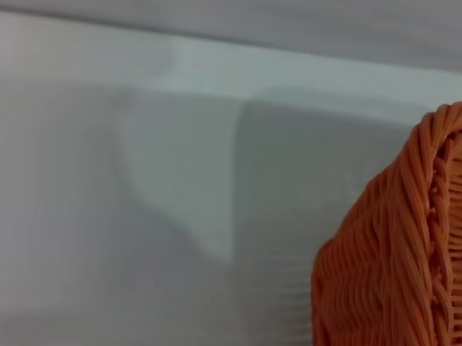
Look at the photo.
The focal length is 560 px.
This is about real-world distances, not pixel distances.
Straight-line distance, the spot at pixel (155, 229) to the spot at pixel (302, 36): 13.4 cm.
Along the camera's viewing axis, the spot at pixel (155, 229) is 28.7 cm out.
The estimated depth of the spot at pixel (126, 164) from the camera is 29.3 cm.
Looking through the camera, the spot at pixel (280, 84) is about 33.4 cm away.
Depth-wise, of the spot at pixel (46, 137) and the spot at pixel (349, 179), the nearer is the spot at pixel (46, 137).
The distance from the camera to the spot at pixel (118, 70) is 30.4 cm.
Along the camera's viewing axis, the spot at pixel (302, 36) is 31.6 cm out.
